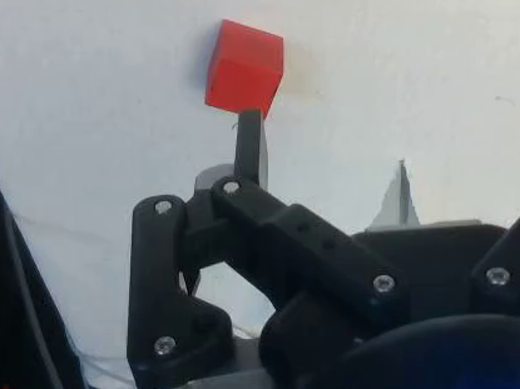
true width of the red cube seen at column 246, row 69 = 52 mm.
